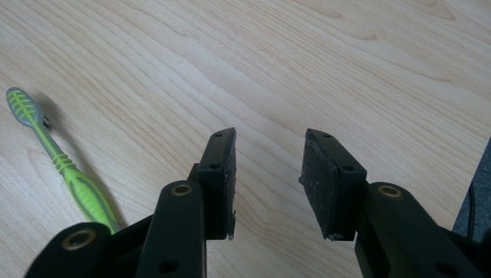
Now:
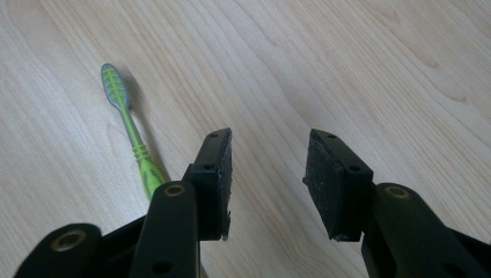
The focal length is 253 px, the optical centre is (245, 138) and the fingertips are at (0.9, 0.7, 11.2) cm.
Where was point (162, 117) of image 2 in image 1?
[86, 128]
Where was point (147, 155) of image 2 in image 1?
[70, 164]
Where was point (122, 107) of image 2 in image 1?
[33, 122]
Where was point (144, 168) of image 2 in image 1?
[68, 177]
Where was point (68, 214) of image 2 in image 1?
out of view
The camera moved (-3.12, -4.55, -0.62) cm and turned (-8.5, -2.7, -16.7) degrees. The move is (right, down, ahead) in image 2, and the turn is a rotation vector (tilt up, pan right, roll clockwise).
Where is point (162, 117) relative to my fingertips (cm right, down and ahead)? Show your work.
Match in image 1: (86, 128)
Lens distortion: small
With the camera's turn undone = (86, 128) rotated by (8.5, 2.7, 16.7) degrees = (113, 47)
Disparity in y = 47 - 117 = -70 px
Pixels from centre = 47 - 138 = -91 px
Depth = (focal length · move down - pixels from centre · move ahead) / disparity = (253 · (-4.55) - (-91) · (-0.62)) / (-70) = (-1151.15 - 56.42) / (-70) = -1207.57 / (-70) = 17.3 cm
Right of the camera = (x - centre x) · depth / focal length = (162 - 245) · 17.3 / 253 = -5.7 cm
Down from the camera = (y - centre y) · depth / focal length = (117 - 138) · 17.3 / 253 = -1.4 cm
From the fingertips = (right, down, depth) - fingertips = (-5.7, -1.4, 17.3) - (0.9, 0.7, 11.2) = (-6.6, -2.1, 6.1) cm
Would the fingertips close on that exact spot? no
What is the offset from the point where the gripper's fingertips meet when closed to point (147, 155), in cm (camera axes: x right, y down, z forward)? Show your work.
Match in image 1: (70, 164)
Lens distortion: small
With the camera's turn undone = (70, 164) rotated by (8.5, 2.7, 16.7) degrees = (91, 78)
Disparity in y = 78 - 155 = -77 px
Pixels from centre = 78 - 138 = -60 px
Depth = (focal length · move down - pixels from centre · move ahead) / disparity = (253 · (-4.55) - (-60) · (-0.62)) / (-77) = (-1151.15 - 37.2) / (-77) = -1188.35 / (-77) = 15.4 cm
Right of the camera = (x - centre x) · depth / focal length = (147 - 245) · 15.4 / 253 = -6.0 cm
Down from the camera = (y - centre y) · depth / focal length = (155 - 138) · 15.4 / 253 = 1.0 cm
From the fingertips = (right, down, depth) - fingertips = (-6.0, 1.0, 15.4) - (0.9, 0.7, 11.2) = (-6.9, 0.3, 4.2) cm
Would the fingertips close on that exact spot? no
